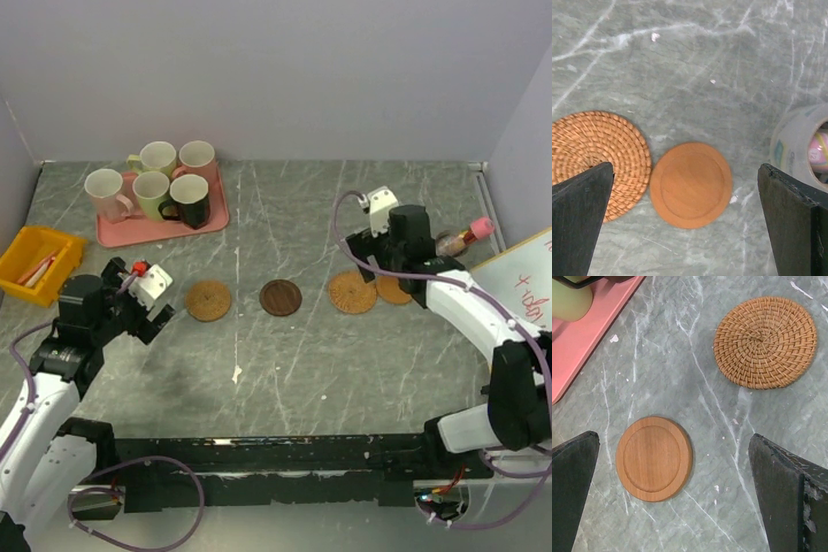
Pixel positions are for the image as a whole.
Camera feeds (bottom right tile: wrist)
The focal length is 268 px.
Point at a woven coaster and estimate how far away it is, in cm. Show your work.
Position in the image: (765, 342)
Edges: (713, 342), (817, 342)
Size in pixels = 817 − 713 = 104 px
Physical size ≈ 10.0 cm
Depth = focal length × physical size ÷ size in pixels = 268 × 10.0 ÷ 104 = 25.8 cm
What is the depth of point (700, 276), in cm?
31.1
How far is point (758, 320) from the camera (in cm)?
26.9
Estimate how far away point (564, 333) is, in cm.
37.7
